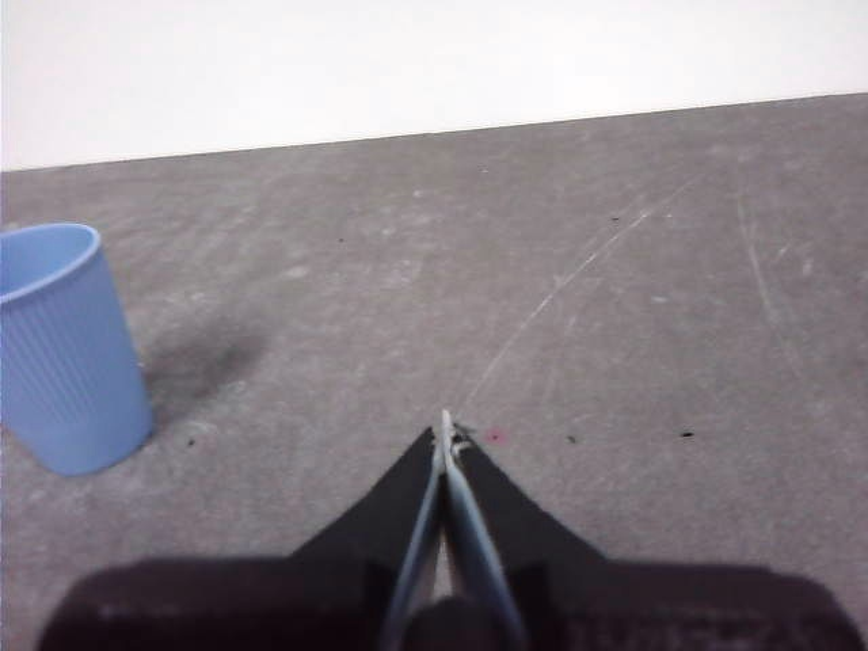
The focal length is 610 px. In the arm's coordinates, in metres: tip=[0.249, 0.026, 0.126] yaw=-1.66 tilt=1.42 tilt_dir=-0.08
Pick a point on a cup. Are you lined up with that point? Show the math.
Cup: pixel (60, 350)
Where the gripper would land if it went straight down: below the picture
Gap right in the picture ~ -0.171 m
Gap up in the picture ~ 0.123 m
Picture right, in the arm's axes = (cos(yaw), sin(yaw)) = (cos(-1.66), sin(-1.66)) = (-0.089, -0.996)
Picture up, in the arm's axes = (-sin(yaw), cos(yaw)) = (0.996, -0.089)
Move = gap right * picture right + gap up * picture up = -0.171 * (-0.089, -0.996) + 0.123 * (0.996, -0.089) = (0.138, 0.159) m
Target = tip + move = (0.249, 0.026) + (0.138, 0.159) = (0.387, 0.185) m
Length of the move = sqrt(0.138**2 + 0.159**2) = 0.211 m
Lined up (within 0.02 m)? 0.211 >= 0.02, so no
